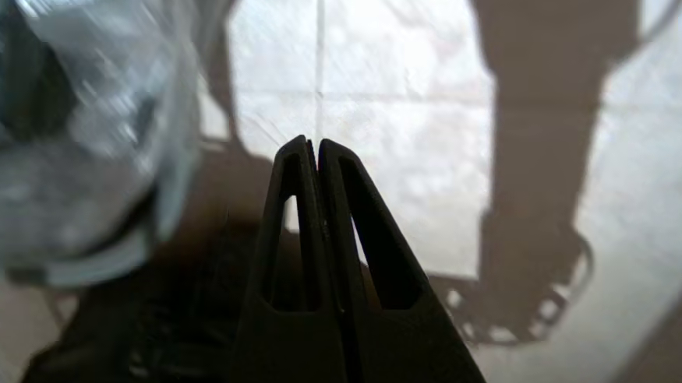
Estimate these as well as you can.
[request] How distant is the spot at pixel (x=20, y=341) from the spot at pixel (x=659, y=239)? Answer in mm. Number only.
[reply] 1026
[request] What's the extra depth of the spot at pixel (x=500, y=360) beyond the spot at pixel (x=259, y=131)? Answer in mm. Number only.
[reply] 296
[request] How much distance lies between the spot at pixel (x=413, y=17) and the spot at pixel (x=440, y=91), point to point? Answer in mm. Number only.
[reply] 84
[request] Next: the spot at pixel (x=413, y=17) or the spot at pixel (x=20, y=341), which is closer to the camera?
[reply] spot at pixel (x=413, y=17)
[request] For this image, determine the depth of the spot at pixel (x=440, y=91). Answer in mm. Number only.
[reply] 507
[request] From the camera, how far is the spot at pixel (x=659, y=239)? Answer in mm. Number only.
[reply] 640
